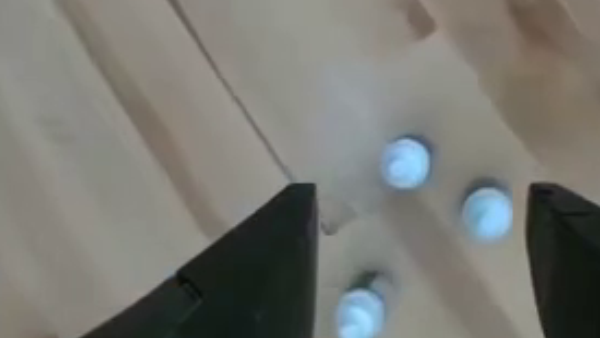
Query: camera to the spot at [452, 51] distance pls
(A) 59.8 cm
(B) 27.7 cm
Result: (B)
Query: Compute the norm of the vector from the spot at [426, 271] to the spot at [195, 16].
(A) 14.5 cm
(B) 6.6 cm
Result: (A)
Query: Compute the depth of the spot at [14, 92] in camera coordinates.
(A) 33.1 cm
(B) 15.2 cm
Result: (A)
